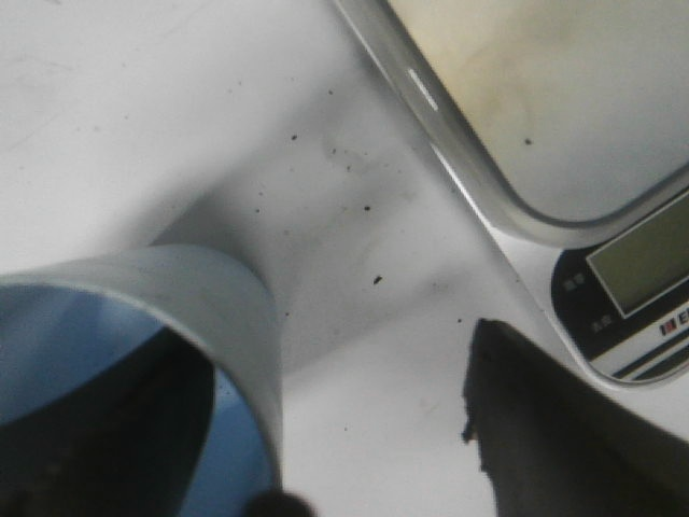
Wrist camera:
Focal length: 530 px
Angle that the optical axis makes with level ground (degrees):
79
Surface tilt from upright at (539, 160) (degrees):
88
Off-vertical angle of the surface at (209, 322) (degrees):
8
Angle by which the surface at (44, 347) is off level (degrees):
86
